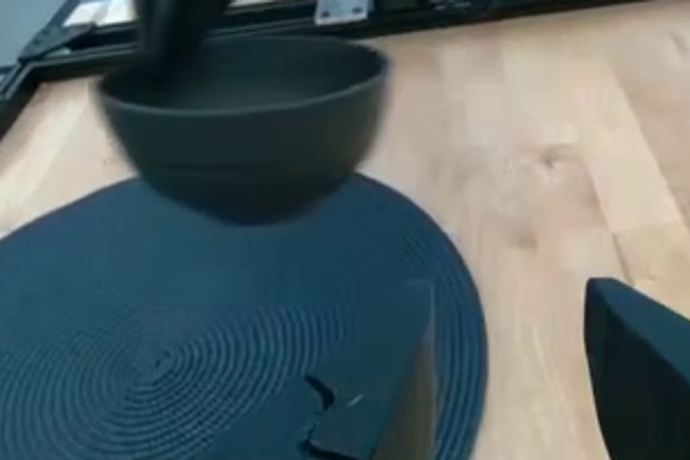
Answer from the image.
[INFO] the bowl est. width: 0.119m
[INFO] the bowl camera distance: 0.309m
